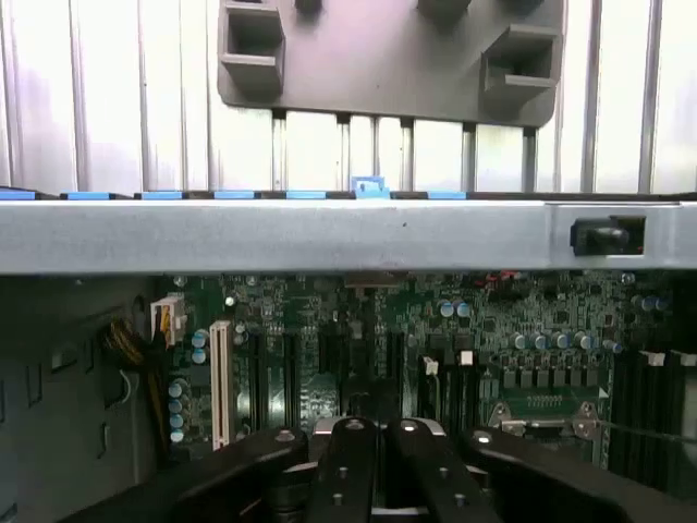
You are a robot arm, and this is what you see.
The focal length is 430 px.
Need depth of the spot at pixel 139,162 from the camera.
Around 25.9 centimetres.

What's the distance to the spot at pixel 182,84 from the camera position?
Around 25.9 centimetres.

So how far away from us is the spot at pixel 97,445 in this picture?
Around 19.1 centimetres.

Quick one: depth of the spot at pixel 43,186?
Around 25.6 centimetres.

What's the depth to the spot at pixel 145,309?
Around 24.0 centimetres.

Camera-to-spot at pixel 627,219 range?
Around 10.7 centimetres.

